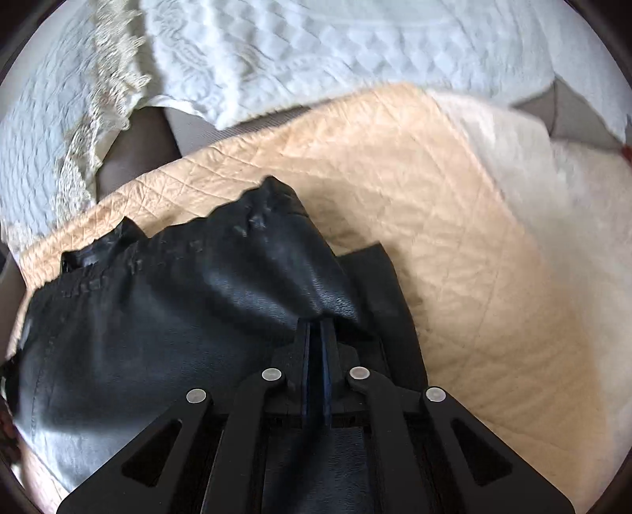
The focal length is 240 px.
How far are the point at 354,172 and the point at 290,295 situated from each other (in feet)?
0.418

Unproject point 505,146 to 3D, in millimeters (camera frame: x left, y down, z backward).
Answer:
(-177, -109, -152)

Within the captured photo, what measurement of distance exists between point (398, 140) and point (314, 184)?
90 millimetres

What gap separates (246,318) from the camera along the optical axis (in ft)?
0.438

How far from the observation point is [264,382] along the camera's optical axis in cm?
7.7

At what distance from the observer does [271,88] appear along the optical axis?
0.217m

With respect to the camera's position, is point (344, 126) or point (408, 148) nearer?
point (408, 148)

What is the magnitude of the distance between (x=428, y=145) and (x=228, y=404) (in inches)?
9.00

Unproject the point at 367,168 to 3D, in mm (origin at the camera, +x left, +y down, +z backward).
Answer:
(-46, -84, -196)

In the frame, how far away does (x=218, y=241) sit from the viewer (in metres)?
0.173

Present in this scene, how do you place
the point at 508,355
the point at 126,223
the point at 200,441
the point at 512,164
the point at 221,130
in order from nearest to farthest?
the point at 200,441 → the point at 508,355 → the point at 512,164 → the point at 126,223 → the point at 221,130

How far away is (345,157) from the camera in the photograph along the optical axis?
21.4 cm

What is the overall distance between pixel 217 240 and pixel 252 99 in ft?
0.570

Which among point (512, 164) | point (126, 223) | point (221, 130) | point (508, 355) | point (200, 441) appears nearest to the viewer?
point (200, 441)

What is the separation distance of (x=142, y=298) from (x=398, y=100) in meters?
0.302

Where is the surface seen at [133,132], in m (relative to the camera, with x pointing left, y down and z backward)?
(0.264, -0.195, -0.243)

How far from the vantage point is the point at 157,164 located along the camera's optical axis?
0.970 ft

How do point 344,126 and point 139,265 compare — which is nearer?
point 139,265

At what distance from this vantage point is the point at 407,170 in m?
0.179

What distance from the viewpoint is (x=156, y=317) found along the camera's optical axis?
0.151m

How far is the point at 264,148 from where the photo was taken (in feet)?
0.840

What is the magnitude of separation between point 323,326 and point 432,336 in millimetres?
55

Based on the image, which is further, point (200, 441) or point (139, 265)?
point (139, 265)
